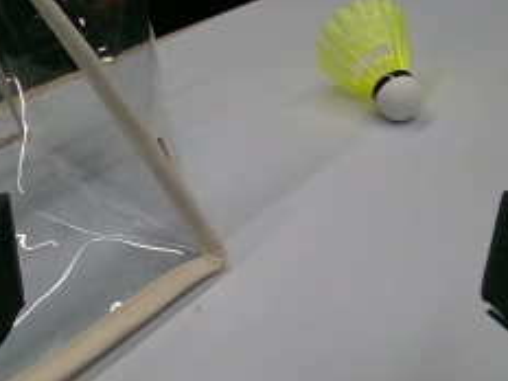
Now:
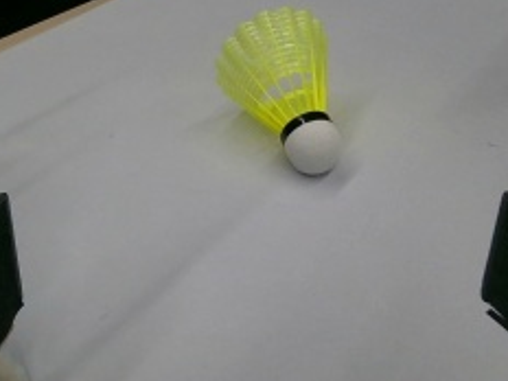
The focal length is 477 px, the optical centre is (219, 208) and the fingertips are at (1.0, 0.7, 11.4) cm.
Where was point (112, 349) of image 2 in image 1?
[255, 224]
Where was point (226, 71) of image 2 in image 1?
[325, 48]
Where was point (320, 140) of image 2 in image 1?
[406, 89]
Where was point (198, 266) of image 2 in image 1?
[311, 178]
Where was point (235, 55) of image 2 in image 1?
[333, 35]
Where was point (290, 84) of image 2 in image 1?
[379, 52]
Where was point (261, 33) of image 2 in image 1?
[355, 16]
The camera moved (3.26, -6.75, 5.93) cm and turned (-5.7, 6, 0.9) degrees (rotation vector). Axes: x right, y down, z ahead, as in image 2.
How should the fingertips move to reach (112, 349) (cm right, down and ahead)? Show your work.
In image 1: (255, 224)
Lens distortion: small
Without the rotation = (255, 224) rotated by (5.7, -6, -0.9) degrees = (205, 176)
Disparity in y = 176 − 349 = -173 px
Pixels from centre = 176 − 208 = -32 px
Depth = (focal length × move down − pixels from centre × move ahead) ÷ disparity = (477 × (-6.75) − (-32) × 5.93) ÷ (-173) = (-3219.75 − (-189.76)) ÷ (-173) = -3029.99 ÷ (-173) = 17.5 cm
Right of the camera = (x − centre x) × depth ÷ focal length = (112 − 219) × 17.5 ÷ 477 = -3.9 cm
Down from the camera = (y − centre y) × depth ÷ focal length = (349 − 208) × 17.5 ÷ 477 = 5.2 cm
From the fingertips = (right, down, depth) − fingertips = (-3.9, 5.2, 17.5) − (1.0, 0.7, 11.4) = (-4.9, 4.5, 6.1) cm
Is that point where the fingertips would close? no
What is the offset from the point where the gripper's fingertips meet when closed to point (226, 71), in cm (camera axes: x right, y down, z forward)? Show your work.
In image 1: (325, 48)
Lens distortion: small
Without the rotation = (325, 48) rotated by (5.7, -6, -0.9) degrees = (274, -5)
Disparity in y = -5 − 71 = -76 px
Pixels from centre = -5 − 208 = -213 px
Depth = (focal length × move down − pixels from centre × move ahead) ÷ disparity = (477 × (-6.75) − (-213) × 5.93) ÷ (-76) = (-3219.75 − (-1263.09)) ÷ (-76) = -1956.66 ÷ (-76) = 25.7 cm
Right of the camera = (x − centre x) × depth ÷ focal length = (226 − 219) × 25.7 ÷ 477 = 0.4 cm
Down from the camera = (y − centre y) × depth ÷ focal length = (71 − 208) × 25.7 ÷ 477 = -7.4 cm
From the fingertips = (right, down, depth) − fingertips = (0.4, -7.4, 25.7) − (1.0, 0.7, 11.4) = (-0.6, -8.1, 14.3) cm
Is that point where the fingertips would close? no
